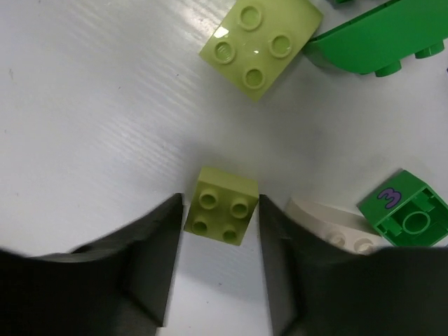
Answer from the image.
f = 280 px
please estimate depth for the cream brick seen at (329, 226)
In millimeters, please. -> The cream brick seen at (329, 226) sits about 140 mm away.
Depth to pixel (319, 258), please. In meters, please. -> Somewhere near 0.064 m.
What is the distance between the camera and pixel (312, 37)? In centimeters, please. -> 12.4 cm, roughly.
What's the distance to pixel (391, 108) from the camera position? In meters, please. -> That's 0.134 m.
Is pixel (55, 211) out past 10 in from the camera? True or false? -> false
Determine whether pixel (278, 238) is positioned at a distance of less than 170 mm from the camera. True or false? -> true
